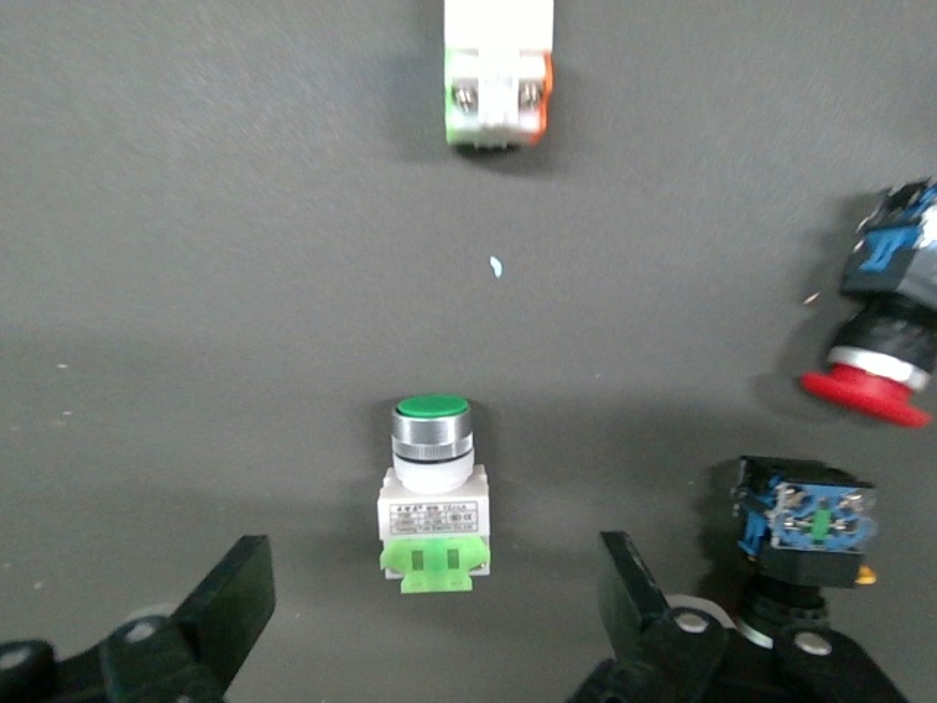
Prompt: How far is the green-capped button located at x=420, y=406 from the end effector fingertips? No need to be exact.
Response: 0.06m

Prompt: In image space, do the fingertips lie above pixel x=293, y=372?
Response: no

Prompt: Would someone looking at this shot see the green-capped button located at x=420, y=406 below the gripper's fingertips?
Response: no

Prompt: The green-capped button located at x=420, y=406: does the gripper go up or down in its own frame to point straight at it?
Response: up

